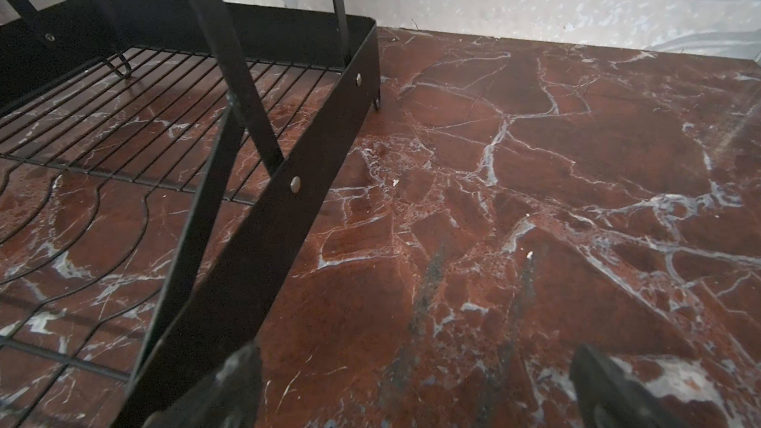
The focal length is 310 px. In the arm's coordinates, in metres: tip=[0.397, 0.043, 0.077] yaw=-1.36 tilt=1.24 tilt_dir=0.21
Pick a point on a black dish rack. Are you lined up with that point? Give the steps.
Black dish rack: at (97, 51)
Spot straight below the gripper: (417, 408)
Gap right in the picture ≈ -0.308 m
Gap up in the picture ≈ 0.260 m
Picture right, in the arm's axes = (cos(yaw), sin(yaw)) = (cos(-1.36), sin(-1.36)) = (0.209, -0.978)
Picture up, in the arm's axes = (-sin(yaw), cos(yaw)) = (0.978, 0.209)
Move = gap right × picture right + gap up × picture up = -0.308 × (0.209, -0.978) + 0.260 × (0.978, 0.209) = (0.190, 0.356) m
New position = tip + move = (0.397, 0.043) + (0.190, 0.356) = (0.587, 0.399) m
Distance to move = √(0.190² + 0.356²) = 0.404 m
Lined up (within 0.02 m)? 0.404 ≥ 0.02, so no
